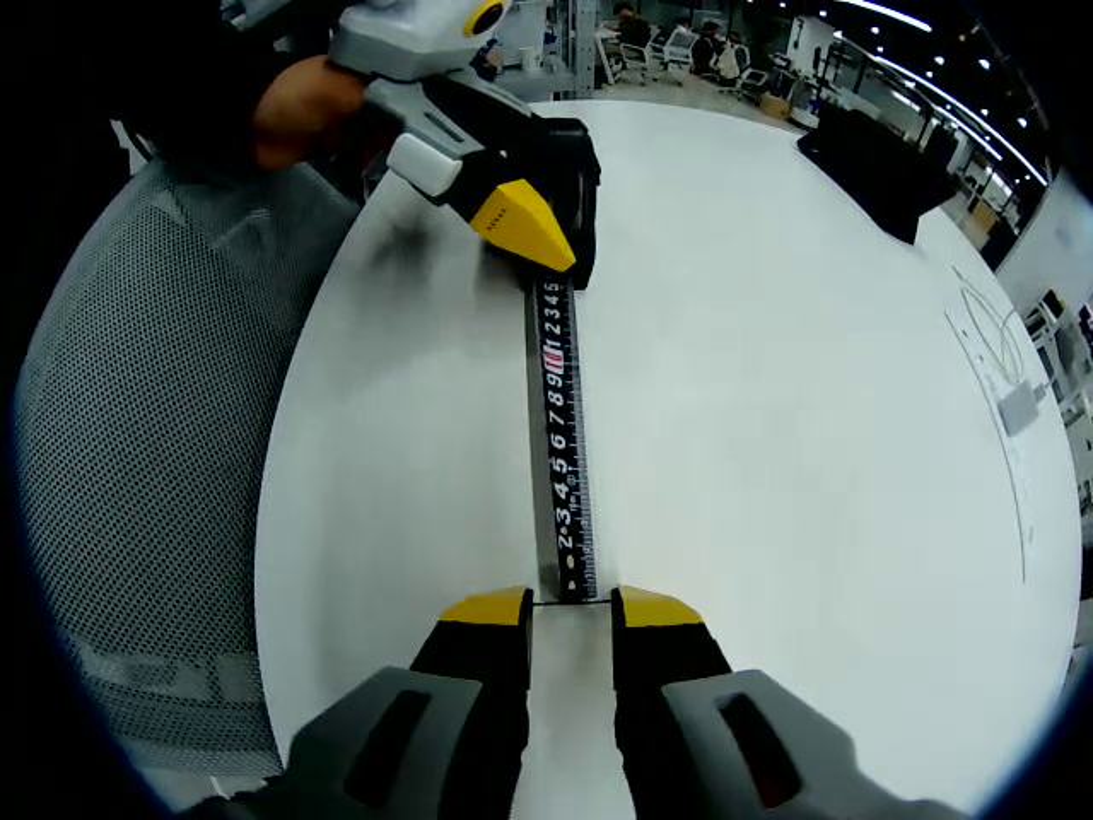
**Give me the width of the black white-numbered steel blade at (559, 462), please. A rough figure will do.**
2 cm

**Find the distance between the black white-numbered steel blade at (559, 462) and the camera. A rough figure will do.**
15 cm

